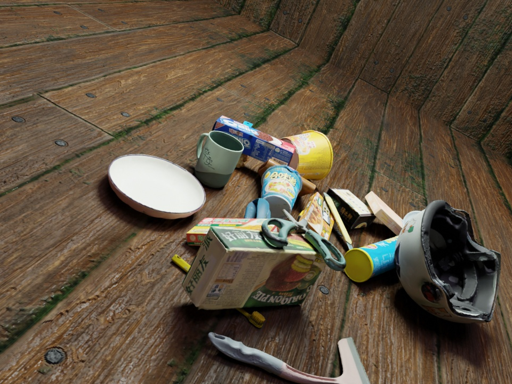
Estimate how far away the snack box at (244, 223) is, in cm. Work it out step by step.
Edge pixels: (186, 240), (265, 220)
Physical size ≈ 14.9 cm
Size in the image = sqrt((265 - 186)^2 + (240 - 220)^2) = 81 px
Focal length ≈ 490 px
Depth = focal length * physical size / size in the image = 490 * 14.9 / 81 = 90.1 cm
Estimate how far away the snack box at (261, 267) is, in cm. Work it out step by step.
Edge pixels: (190, 267), (325, 266)
Physical size ≈ 22.1 cm
Size in the image = sqrt((325 - 190)^2 + (267 - 266)^2) = 135 px
Depth = focal length * physical size / size in the image = 490 * 22.1 / 135 = 80.2 cm
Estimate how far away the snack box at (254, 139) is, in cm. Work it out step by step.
Edge pixels: (212, 130), (296, 164)
Physical size ≈ 22.4 cm
Size in the image = sqrt((296 - 212)^2 + (164 - 130)^2) = 91 px
Depth = focal length * physical size / size in the image = 490 * 22.4 / 91 = 120.6 cm
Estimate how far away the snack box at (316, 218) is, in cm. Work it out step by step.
Edge pixels: (299, 213), (330, 234)
Physical size ≈ 8.7 cm
Size in the image = sqrt((330 - 299)^2 + (234 - 213)^2) = 37 px
Depth = focal length * physical size / size in the image = 490 * 8.7 / 37 = 115.2 cm
